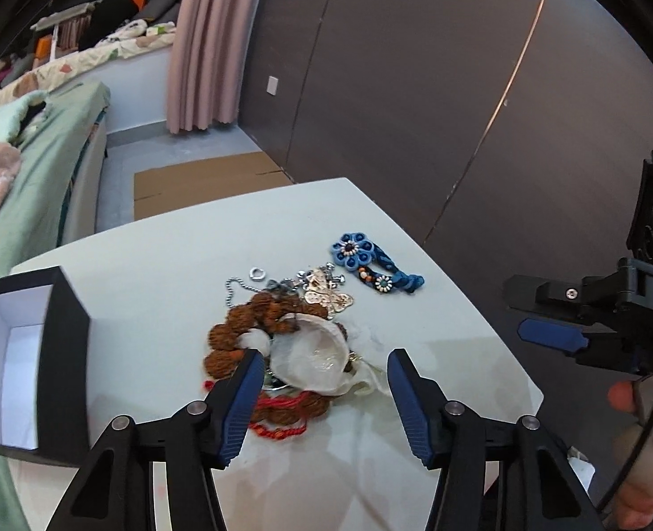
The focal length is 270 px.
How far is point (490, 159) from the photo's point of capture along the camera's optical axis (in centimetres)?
47.0

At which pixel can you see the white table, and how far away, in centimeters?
[166,284], 18.5 centimeters

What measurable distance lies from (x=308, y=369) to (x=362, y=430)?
0.179ft

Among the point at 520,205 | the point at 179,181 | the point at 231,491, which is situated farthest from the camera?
the point at 179,181

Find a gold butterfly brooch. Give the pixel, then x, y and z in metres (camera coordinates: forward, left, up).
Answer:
(329, 296), at (0.212, -0.002, -0.024)

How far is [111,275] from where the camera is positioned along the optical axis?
0.174 m

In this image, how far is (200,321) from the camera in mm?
174

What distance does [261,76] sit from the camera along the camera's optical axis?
43.64 inches

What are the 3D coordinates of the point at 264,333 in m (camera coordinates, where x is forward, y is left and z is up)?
(0.158, 0.037, -0.041)

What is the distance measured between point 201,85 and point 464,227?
4.481 feet

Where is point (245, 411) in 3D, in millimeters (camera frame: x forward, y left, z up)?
(77, 27, -47)

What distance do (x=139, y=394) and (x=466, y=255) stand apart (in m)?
0.644

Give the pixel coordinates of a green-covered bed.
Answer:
[55, 160]

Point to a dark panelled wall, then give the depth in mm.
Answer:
(411, 106), 583 mm

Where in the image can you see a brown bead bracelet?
(237, 330)

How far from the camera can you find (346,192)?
1.070ft

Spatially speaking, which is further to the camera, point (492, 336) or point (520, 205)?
point (520, 205)

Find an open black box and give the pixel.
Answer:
(19, 352)

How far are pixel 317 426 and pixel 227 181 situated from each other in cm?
107.2

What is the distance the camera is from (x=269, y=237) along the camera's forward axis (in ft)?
0.806

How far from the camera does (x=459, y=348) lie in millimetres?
207

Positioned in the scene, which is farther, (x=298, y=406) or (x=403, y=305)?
(x=403, y=305)

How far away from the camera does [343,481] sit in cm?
12.3
